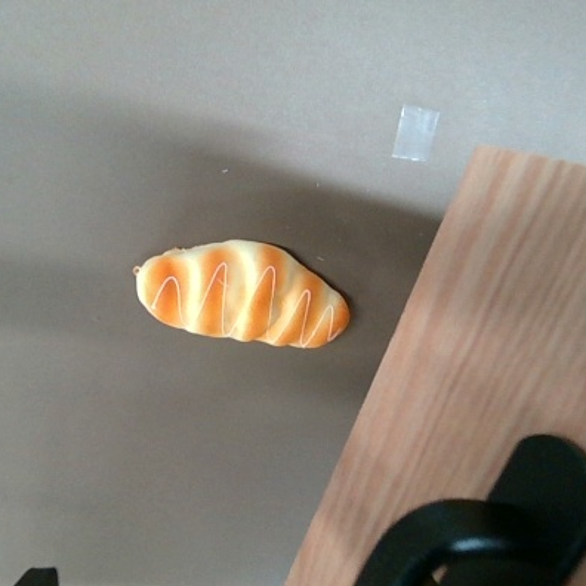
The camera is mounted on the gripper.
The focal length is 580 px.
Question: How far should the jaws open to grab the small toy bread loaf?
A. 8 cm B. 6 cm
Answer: B.

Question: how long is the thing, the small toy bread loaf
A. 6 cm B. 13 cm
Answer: B.

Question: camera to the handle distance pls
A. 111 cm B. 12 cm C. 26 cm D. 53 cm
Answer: B.

